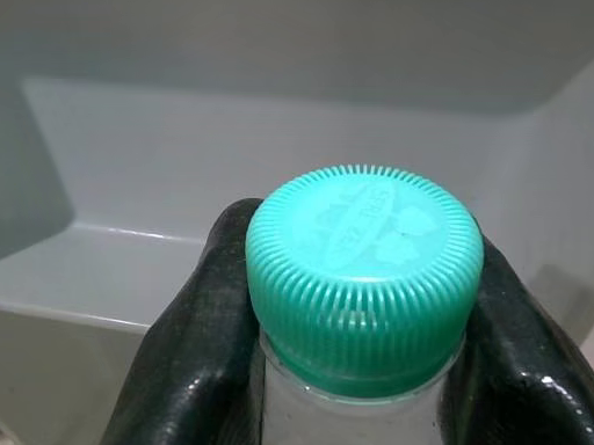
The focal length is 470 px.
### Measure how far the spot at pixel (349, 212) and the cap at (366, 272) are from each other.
1.1 centimetres.

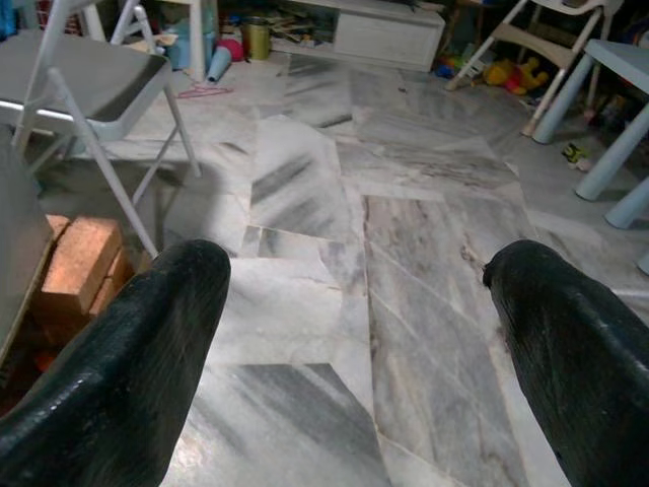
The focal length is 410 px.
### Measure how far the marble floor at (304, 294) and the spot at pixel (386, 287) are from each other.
23.5 centimetres.

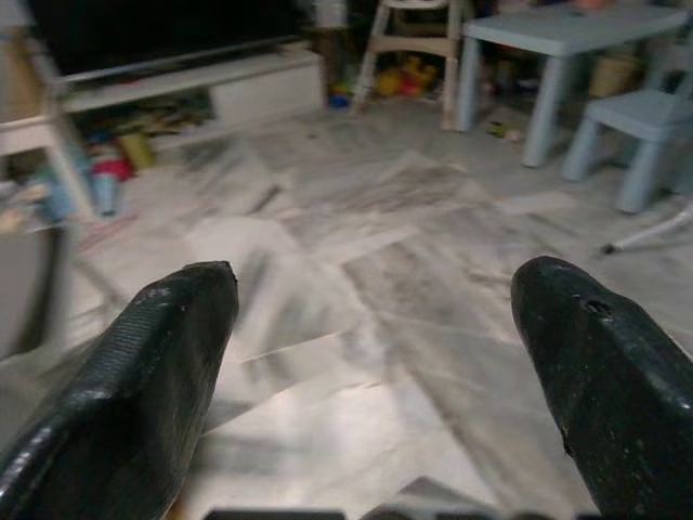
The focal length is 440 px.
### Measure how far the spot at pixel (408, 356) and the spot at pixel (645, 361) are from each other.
103.9 centimetres.

